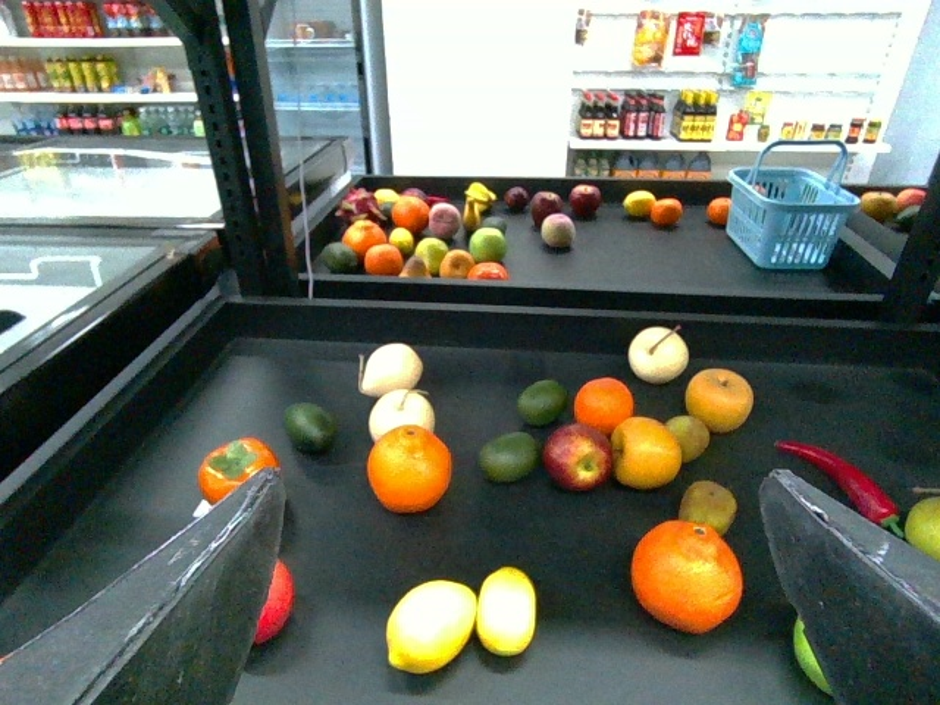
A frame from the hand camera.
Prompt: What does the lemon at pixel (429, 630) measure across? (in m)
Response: 0.077 metres

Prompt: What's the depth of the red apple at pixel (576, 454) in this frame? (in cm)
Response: 67.9 centimetres

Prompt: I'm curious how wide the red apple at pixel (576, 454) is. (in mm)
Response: 81 millimetres

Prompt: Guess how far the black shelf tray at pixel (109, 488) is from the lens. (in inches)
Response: 28.5 inches

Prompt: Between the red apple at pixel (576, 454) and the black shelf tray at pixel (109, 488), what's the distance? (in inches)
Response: 22.7 inches

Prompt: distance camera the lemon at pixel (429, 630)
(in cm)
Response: 50.5 centimetres

